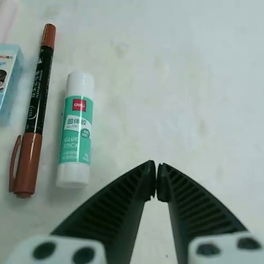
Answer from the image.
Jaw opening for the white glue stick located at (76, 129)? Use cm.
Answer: roughly 2.0 centimetres
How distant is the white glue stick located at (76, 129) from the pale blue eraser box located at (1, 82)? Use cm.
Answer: roughly 6.4 centimetres
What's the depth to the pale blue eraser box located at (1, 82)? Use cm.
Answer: roughly 17.5 centimetres
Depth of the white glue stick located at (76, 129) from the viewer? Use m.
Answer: roughly 0.168 metres
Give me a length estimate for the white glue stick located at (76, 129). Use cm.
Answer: roughly 8.5 centimetres
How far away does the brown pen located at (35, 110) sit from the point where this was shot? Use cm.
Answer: roughly 17.7 centimetres
